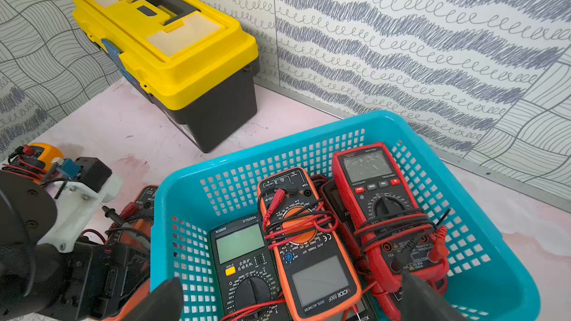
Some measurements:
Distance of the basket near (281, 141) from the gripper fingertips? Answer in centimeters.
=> 24.1 centimeters
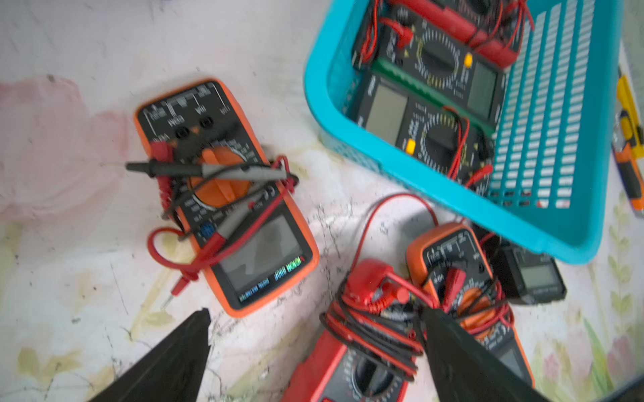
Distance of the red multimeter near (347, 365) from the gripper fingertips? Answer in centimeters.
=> 10.2 centimeters
